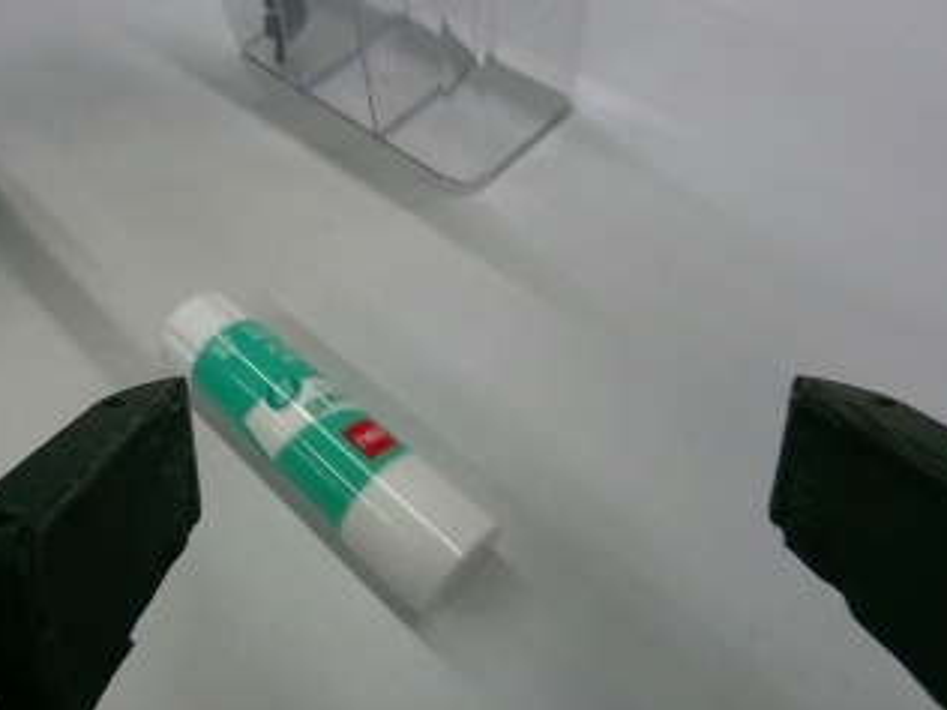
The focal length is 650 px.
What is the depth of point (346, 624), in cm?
14.9
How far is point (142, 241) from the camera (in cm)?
21.3
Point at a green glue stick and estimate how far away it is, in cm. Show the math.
Pixel: (415, 528)
Opposite edges: (291, 480), (355, 405)
Apparent size = sqrt((355 - 291)**2 + (480 - 405)**2) = 99 px
Actual size ~ 2.2 cm
Depth = focal length * actual size / apparent size = 650 * 2.2 / 99 = 14.4 cm
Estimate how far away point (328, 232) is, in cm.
20.9
